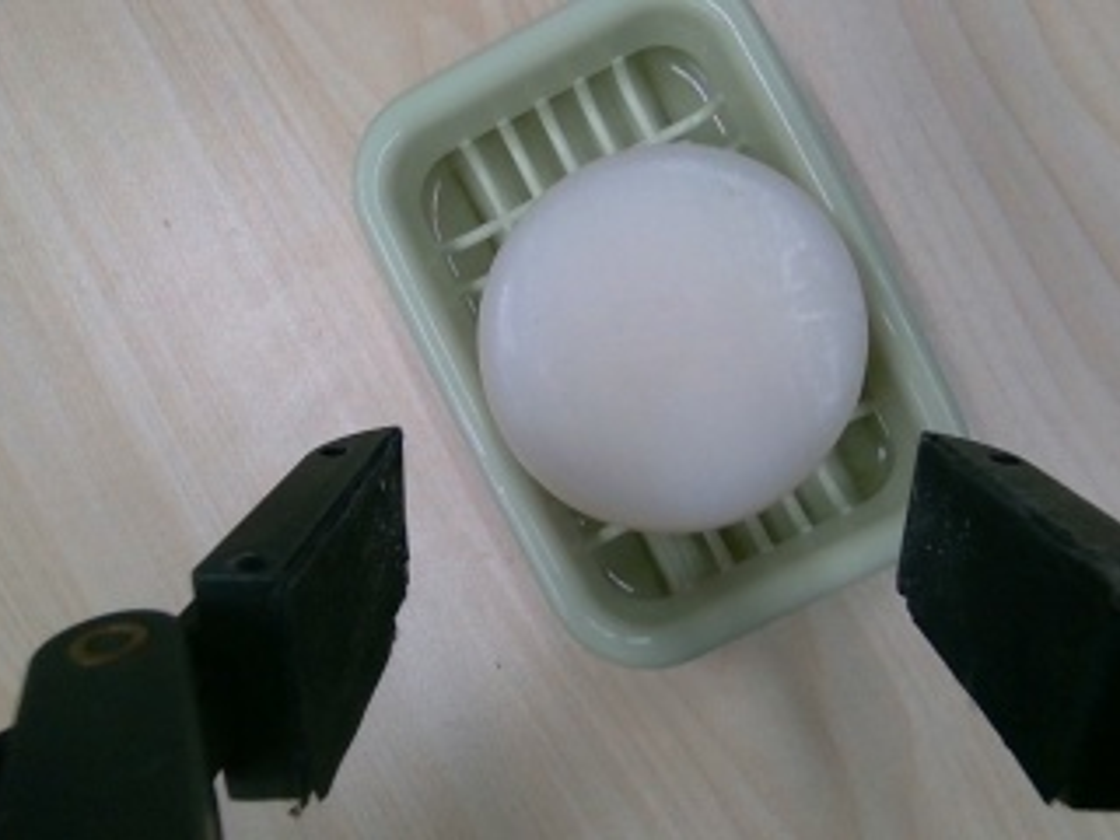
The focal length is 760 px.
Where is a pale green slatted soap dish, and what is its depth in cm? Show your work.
Location: (624, 75)
Opposite edges: (459, 419), (866, 216)
Span in the image = √((866 − 459)² + (419 − 216)²) = 455 px
Real span ≈ 8.2 cm
Depth = focal length × real span ÷ span in the image = 760 × 8.2 ÷ 455 = 13.7 cm
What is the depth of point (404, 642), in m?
0.18
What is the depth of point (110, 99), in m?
0.18
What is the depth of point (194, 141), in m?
0.18
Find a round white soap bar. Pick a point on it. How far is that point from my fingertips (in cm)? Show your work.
Where the fingertips would meet: at (639, 478), depth ≈ 11.2 cm
Round white soap bar: at (677, 330), depth ≈ 12.0 cm
Forward = object depth − fingertip depth = 12.0 − 11.2 = 0.8 cm
Right of the fingertips ≈ 0.7 cm
Down from the fingertips ≈ -2.3 cm
Distance = √(forward² + right² + down²) = √(0.8² + 0.7² + (-2.3)²) = 2.5 cm
